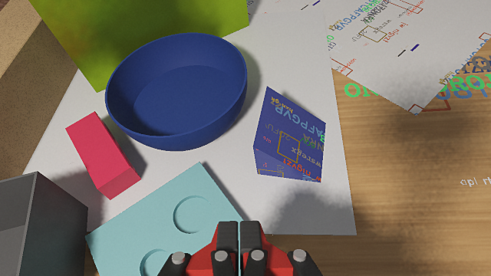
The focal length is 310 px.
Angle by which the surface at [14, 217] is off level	90 degrees
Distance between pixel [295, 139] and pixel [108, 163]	155 mm
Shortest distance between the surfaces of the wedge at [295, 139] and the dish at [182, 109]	20 mm
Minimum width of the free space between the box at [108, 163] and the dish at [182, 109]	10 mm
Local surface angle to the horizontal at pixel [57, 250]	90 degrees
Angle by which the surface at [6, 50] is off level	0 degrees
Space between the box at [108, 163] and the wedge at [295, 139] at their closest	101 mm
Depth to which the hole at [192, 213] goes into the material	4 mm
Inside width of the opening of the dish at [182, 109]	128 mm
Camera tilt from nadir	35 degrees
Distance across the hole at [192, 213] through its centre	30 mm
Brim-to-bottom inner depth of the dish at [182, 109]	35 mm
